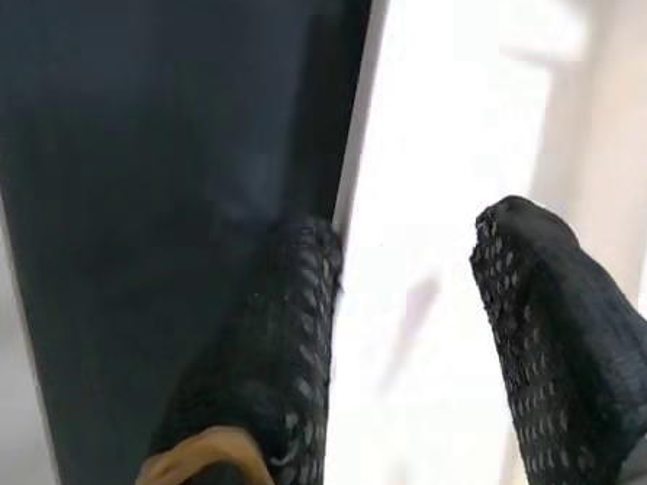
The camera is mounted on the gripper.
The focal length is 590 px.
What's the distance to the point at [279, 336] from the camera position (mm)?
67 millimeters

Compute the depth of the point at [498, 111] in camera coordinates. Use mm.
154 millimeters

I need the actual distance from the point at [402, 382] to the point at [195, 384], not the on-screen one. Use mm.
96 millimeters

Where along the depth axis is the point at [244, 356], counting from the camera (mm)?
65 millimeters

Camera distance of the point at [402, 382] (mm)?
152 millimeters

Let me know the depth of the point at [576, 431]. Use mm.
61 millimeters

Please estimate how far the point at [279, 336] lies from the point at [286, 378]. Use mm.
5 millimeters

